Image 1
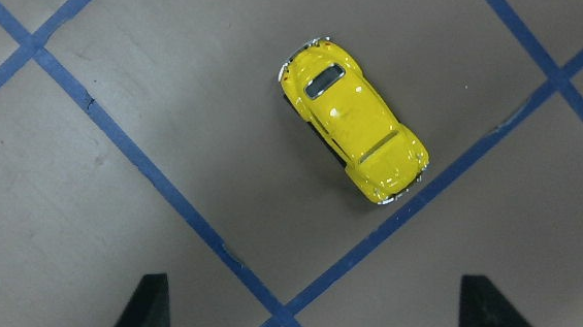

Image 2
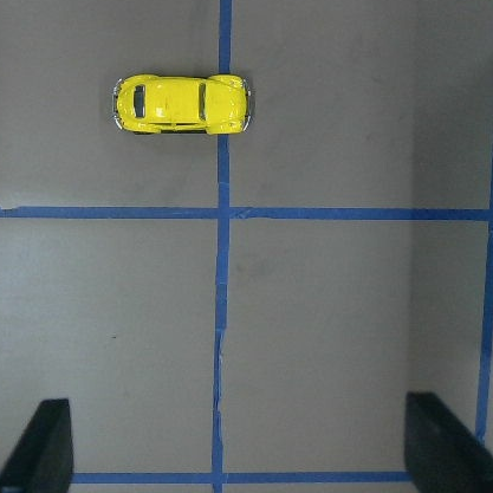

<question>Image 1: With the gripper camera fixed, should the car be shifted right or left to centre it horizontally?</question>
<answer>left</answer>
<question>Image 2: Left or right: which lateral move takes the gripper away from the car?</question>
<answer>right</answer>
